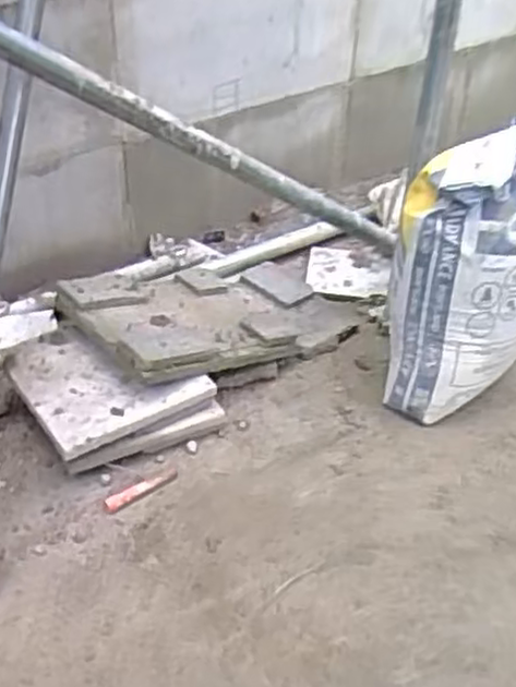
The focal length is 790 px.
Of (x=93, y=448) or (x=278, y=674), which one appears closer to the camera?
(x=278, y=674)

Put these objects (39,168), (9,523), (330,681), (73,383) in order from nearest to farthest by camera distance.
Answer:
1. (330,681)
2. (9,523)
3. (73,383)
4. (39,168)

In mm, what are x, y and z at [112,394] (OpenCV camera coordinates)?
(-280, 97, 1485)

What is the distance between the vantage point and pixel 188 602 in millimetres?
1252

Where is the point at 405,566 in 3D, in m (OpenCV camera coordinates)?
(0.238, 0.368, 1.330)

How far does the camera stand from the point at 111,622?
1208mm

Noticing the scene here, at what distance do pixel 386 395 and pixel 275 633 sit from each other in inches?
22.54

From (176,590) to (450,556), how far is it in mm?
463

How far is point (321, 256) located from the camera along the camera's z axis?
2.034 meters

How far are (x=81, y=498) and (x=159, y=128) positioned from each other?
0.668 metres

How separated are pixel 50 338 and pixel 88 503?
0.394m

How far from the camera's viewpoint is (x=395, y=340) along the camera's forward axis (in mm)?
1585

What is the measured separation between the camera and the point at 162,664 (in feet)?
3.817

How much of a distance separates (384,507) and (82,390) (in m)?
0.594

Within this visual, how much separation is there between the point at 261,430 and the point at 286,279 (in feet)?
1.654

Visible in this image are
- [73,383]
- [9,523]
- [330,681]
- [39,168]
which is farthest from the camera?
[39,168]

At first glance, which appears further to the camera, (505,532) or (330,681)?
(505,532)

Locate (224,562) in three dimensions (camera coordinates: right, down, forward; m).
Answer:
(-0.059, 0.367, 1.316)

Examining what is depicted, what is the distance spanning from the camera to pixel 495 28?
2428mm

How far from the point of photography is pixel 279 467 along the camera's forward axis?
1.502m

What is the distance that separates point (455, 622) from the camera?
124.5 cm

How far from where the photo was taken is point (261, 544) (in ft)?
4.396

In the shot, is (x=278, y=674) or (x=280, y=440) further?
(x=280, y=440)
